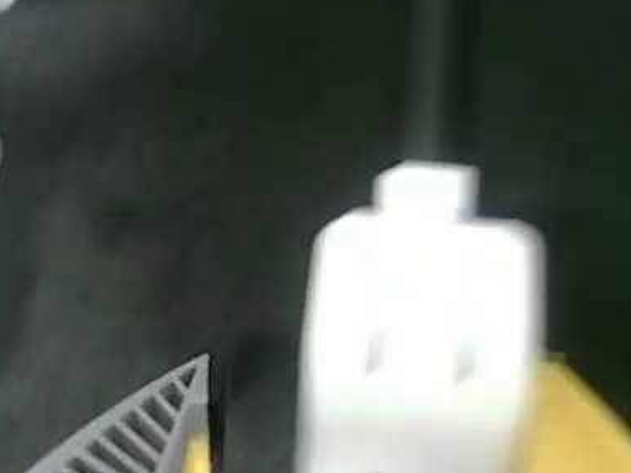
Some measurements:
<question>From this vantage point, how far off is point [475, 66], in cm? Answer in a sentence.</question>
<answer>From the viewpoint of this photo, point [475, 66] is 11 centimetres away.</answer>
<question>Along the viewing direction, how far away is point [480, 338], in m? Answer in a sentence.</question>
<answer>The range from the camera to point [480, 338] is 0.10 metres.</answer>
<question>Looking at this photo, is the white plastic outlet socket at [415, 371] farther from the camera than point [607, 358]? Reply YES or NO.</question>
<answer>NO</answer>
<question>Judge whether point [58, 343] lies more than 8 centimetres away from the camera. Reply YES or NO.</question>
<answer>YES</answer>
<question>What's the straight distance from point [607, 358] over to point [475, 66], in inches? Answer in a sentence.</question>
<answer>Going straight from point [607, 358] to point [475, 66] covers 2 inches.</answer>
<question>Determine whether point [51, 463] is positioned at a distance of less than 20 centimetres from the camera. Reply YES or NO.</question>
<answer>YES</answer>
